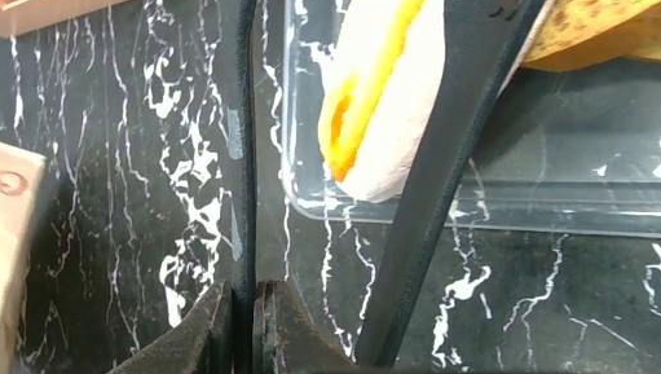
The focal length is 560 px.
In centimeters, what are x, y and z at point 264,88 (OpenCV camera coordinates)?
(-3.8, -5.6, 32.2)

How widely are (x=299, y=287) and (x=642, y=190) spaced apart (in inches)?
6.56

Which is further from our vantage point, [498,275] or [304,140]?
[304,140]

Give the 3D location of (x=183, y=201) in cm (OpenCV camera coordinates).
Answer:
(-9.6, 0.9, 35.6)

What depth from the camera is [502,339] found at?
247 mm

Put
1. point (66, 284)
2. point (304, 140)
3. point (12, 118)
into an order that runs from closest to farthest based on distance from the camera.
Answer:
1. point (304, 140)
2. point (66, 284)
3. point (12, 118)

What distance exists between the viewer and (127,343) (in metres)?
0.383

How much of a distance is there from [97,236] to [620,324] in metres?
0.338

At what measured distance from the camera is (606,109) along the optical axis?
23.1 cm

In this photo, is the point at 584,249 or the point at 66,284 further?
the point at 66,284

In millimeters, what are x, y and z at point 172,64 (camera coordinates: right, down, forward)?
(-104, -80, 365)

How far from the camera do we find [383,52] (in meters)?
0.205

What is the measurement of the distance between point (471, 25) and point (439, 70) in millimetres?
46

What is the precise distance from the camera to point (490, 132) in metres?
0.254

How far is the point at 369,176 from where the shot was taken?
0.724 feet

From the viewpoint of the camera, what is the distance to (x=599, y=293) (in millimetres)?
229

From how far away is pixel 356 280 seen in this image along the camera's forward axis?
0.942ft

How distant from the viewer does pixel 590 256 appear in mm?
231

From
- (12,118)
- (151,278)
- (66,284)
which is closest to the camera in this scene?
(151,278)

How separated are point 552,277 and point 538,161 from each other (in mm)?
49

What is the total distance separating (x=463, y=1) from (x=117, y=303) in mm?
336

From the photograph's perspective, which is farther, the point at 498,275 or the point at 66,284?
the point at 66,284

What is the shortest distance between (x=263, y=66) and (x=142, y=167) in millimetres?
119
